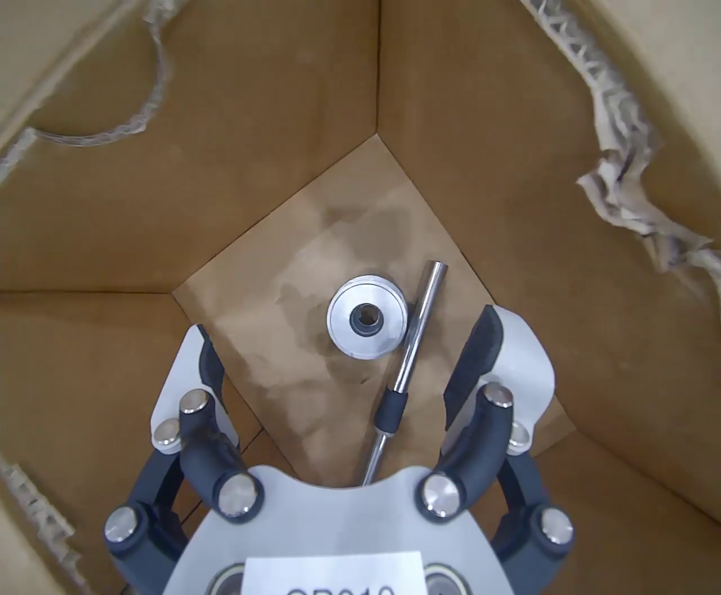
For the log: distance between the surface at [534, 225] and the surface at [467, 402]? Use centimeters. No need to be exact. Return JSON. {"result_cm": 9}
For the log: distance between the surface at [283, 215] and the steel rod @ [421, 314]? Use centimeters. No need to be exact. Return JSON. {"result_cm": 14}
For the log: distance between the surface at [367, 149] and the surface at [566, 83]? Use centimeters. No need to be exact. Return JSON. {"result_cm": 16}
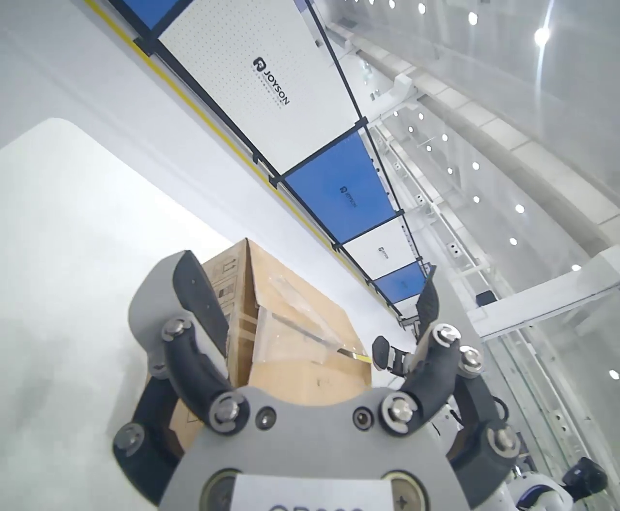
For the log: distance between the surface at [240, 134] and the box @ [290, 334]? Use centimeters. No need to be exact. Return JSON. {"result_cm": 229}
For the log: distance between the surface at [483, 185] and the surface at [167, 186]? Use centimeters. No need to be exact. Return JSON. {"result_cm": 662}
For the log: distance between the surface at [226, 253] and the surface at [345, 273]? Use centimeters. No need to be exact. Return JSON. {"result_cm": 317}
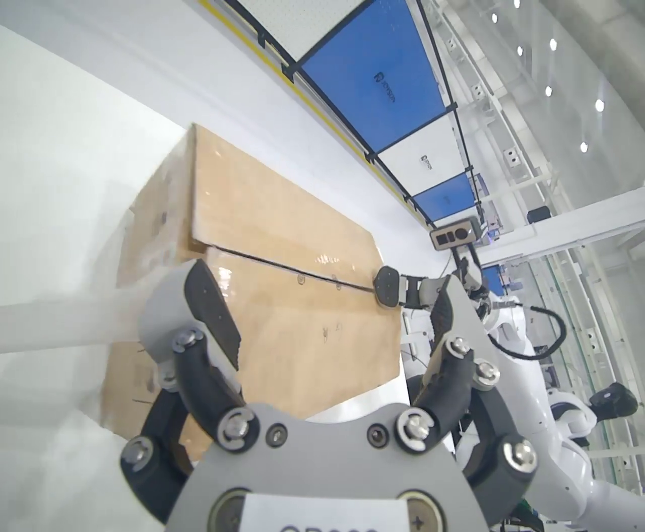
For the log: distance between the box @ [281, 242] and the surface at [143, 59]? Use centimeters. No need to be exact. Return JSON. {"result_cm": 141}
For the log: distance between the surface at [536, 168] and the surface at [97, 152]? Use centimeters. No need to be exact. Return JSON. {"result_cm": 689}
For the log: distance between the surface at [526, 213] and the surface at [562, 235]? Use centimeters. No need to be exact. Return JSON. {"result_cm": 103}
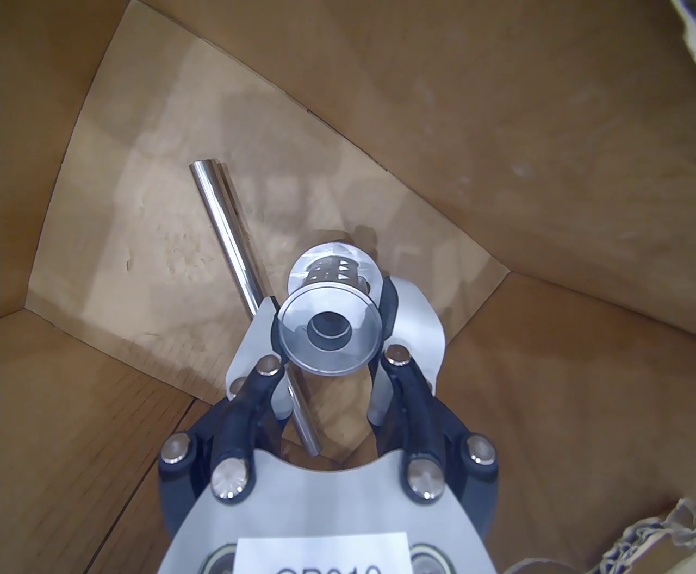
For the log: distance between the slim steel rod @ [226, 228] and the polished metal fitting @ [356, 347]? Use centimeters. No need to be exact. Return JSON. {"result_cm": 11}
For the log: distance between the surface at [93, 493] and the surface at [461, 340]? Use centimeters. No need to be exact. Return JSON. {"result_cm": 24}
For the log: distance between the surface at [73, 160] and the surface at [234, 171]? Use centimeters. No need to be exact. Return JSON. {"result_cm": 10}
